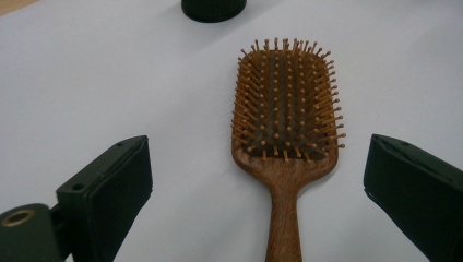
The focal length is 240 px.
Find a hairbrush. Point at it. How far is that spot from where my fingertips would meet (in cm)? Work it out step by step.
Where the fingertips would meet: at (252, 146), depth: about 11.4 cm
Hairbrush: at (285, 145), depth: about 17.8 cm
Forward = object depth - fingertip depth = 17.8 - 11.4 = 6.4 cm
Right of the fingertips: about 3.0 cm
Down from the fingertips: about 0.3 cm
Distance = sqrt(forward^2 + right^2 + down^2) = sqrt(6.4^2 + 3.0^2 + 0.3^2) = 7.1 cm
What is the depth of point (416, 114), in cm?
20.8
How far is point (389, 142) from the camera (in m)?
0.08
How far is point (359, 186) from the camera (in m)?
0.18
